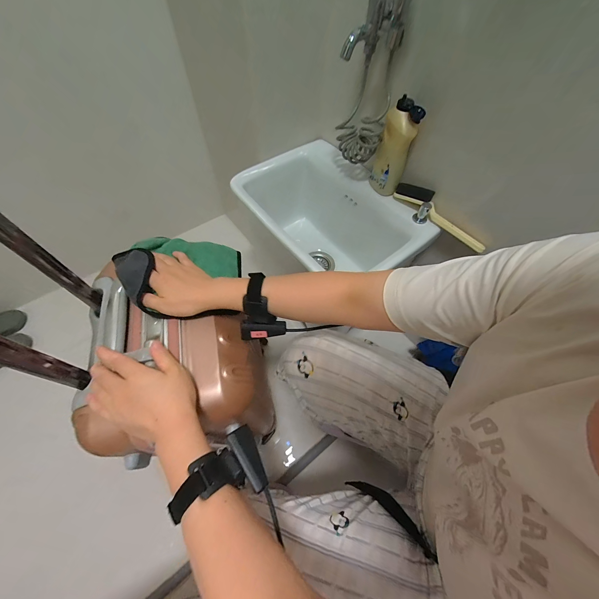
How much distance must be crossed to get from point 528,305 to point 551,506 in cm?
12.9

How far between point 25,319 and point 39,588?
763mm

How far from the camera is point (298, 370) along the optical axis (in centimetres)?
43.3

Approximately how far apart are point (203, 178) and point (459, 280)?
105.1 centimetres

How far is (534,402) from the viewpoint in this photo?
0.611 ft

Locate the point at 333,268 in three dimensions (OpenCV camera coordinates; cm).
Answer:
(10.7, -9.9, 82.6)

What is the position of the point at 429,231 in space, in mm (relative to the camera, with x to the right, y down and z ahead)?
(292, -153, 584)

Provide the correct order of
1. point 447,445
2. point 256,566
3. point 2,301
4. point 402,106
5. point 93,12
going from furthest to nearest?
point 2,301
point 93,12
point 402,106
point 447,445
point 256,566

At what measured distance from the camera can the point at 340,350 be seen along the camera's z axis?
0.432 meters

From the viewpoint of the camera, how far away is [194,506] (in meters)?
0.238

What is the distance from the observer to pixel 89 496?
776 mm

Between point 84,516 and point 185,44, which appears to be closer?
point 185,44

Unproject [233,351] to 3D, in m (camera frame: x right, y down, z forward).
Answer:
(-0.101, 0.080, 0.398)

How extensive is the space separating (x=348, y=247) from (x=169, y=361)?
620mm

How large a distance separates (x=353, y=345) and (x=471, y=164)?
1.467 feet

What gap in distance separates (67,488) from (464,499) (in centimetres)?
105.2

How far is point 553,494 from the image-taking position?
158 mm

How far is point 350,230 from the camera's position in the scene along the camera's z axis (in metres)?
0.767

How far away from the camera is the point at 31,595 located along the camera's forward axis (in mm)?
602

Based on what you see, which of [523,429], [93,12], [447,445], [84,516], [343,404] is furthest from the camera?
[84,516]

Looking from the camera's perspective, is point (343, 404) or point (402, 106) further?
point (402, 106)

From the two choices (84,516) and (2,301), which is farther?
(2,301)

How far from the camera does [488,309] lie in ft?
0.738
